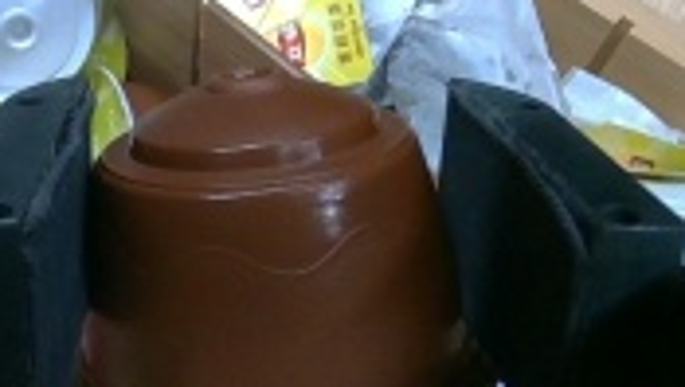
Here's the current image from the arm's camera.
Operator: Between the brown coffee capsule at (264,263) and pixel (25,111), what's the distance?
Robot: 3.0 centimetres.
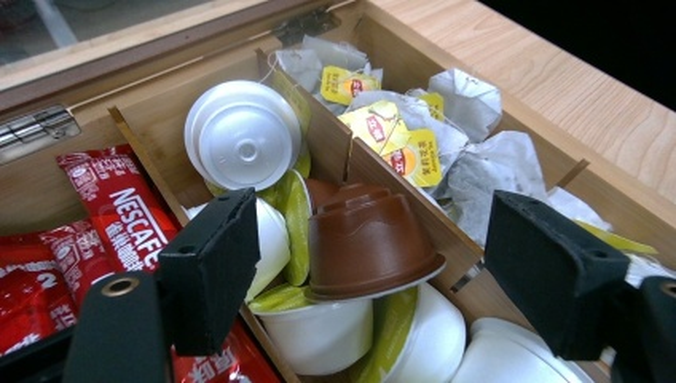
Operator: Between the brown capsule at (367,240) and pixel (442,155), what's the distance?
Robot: 6.9 centimetres.
